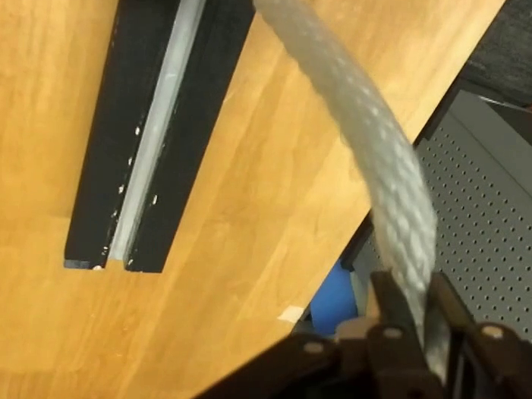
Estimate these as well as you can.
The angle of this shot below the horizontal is 49°.
